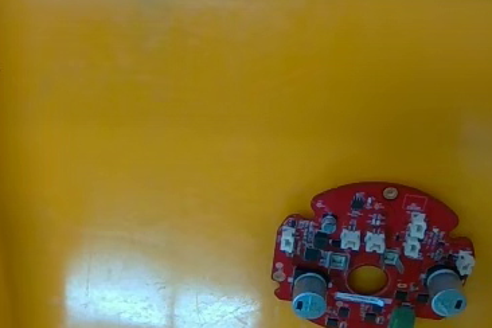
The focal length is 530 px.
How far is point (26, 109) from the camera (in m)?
0.230
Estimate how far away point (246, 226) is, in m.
0.249
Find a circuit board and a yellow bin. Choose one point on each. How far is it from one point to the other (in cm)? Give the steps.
Circuit board: pixel (409, 237), depth ≈ 23.5 cm
Yellow bin: pixel (184, 14), depth ≈ 21.4 cm
Gap in the image plane ≈ 13.3 cm
Depth gap = 23.5 - 21.4 = 2.1 cm
Total distance = sqrt(gap in the image plane^2 + depth gap^2) = sqrt(13.3^2 + 2.1^2) = 13.5 cm
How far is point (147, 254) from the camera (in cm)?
25.6
